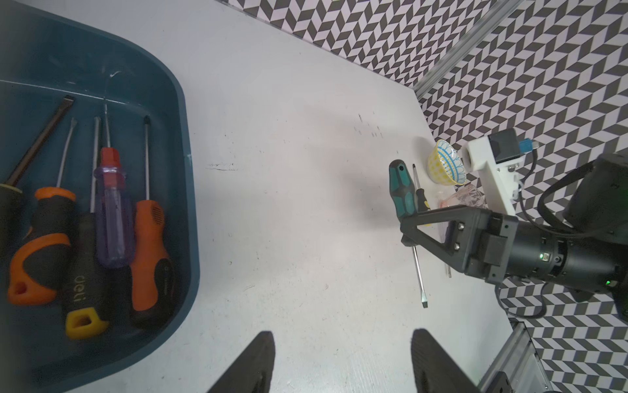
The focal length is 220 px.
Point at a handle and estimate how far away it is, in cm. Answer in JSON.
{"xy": [86, 299], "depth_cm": 15.5}
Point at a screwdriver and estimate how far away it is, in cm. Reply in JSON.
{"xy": [151, 266], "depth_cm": 17.9}
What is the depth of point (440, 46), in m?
0.65
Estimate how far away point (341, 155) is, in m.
0.42
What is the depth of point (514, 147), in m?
0.22
